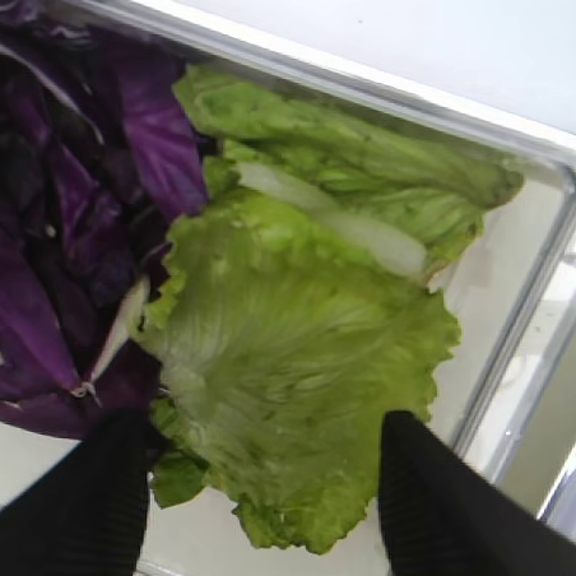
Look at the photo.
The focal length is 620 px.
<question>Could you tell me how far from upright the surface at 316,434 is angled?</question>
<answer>Roughly 76 deg</answer>
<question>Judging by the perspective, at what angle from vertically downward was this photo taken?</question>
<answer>Roughly 16 deg</answer>
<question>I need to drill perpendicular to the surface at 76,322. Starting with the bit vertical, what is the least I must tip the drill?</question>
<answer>Roughly 5 deg</answer>
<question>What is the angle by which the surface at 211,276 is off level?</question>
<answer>Roughly 28 deg</answer>
